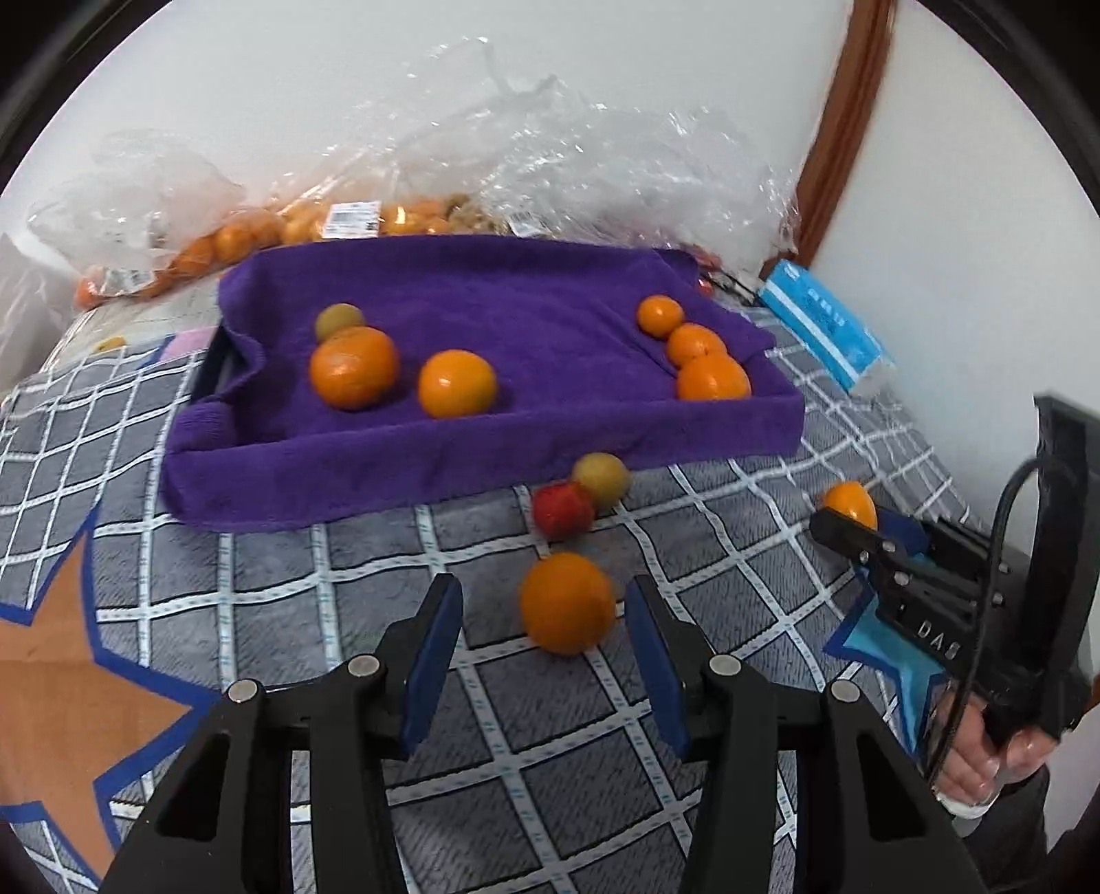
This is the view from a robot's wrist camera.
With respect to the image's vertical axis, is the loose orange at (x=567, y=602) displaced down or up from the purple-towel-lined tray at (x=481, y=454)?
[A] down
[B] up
A
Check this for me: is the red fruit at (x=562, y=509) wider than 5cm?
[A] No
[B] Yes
A
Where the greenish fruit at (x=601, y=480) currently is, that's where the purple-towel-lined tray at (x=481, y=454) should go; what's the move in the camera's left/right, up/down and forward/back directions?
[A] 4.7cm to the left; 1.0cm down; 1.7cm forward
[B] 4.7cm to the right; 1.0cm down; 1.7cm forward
B
